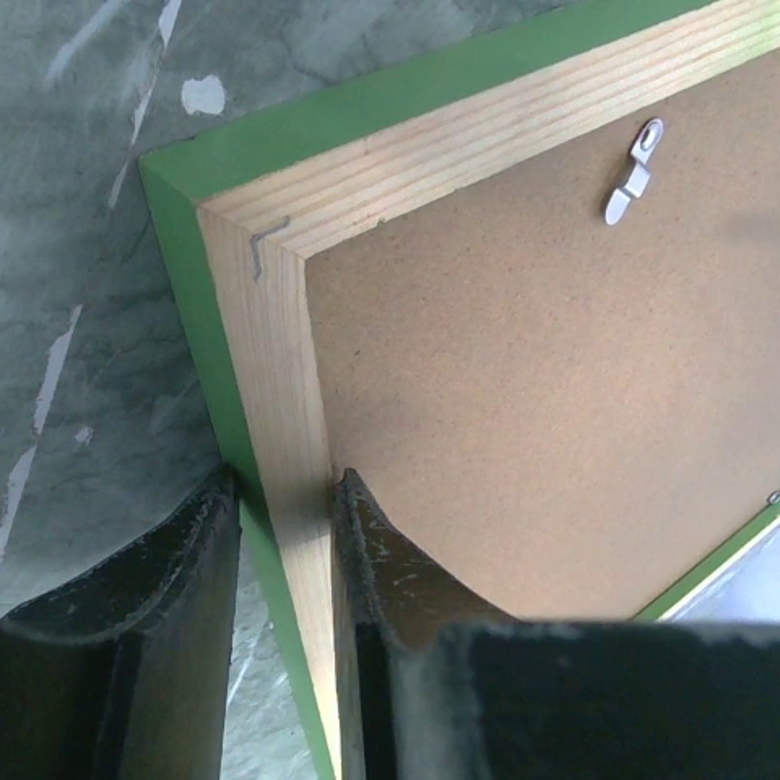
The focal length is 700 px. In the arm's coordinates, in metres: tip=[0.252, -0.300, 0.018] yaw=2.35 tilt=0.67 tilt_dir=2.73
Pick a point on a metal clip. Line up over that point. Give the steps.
Metal clip: at (626, 194)
Going straight down, the gripper lands at: (273, 461)
Error right in the picture ≈ 0.083 m
Error up in the picture ≈ 0.047 m
Picture right, in the arm's axes = (cos(yaw), sin(yaw)) = (cos(2.35), sin(2.35)) = (-0.703, 0.711)
Picture up, in the arm's axes = (-sin(yaw), cos(yaw)) = (-0.711, -0.703)
Move = error right * picture right + error up * picture up = 0.083 * (-0.703, 0.711) + 0.047 * (-0.711, -0.703) = (-0.092, 0.026) m
New position = tip + move = (0.252, -0.300) + (-0.092, 0.026) = (0.160, -0.274) m
Distance to move = sqrt((-0.092)^2 + 0.026^2) = 0.096 m
Lined up before the move (within 0.02 m)? 0.096 >= 0.02, so no
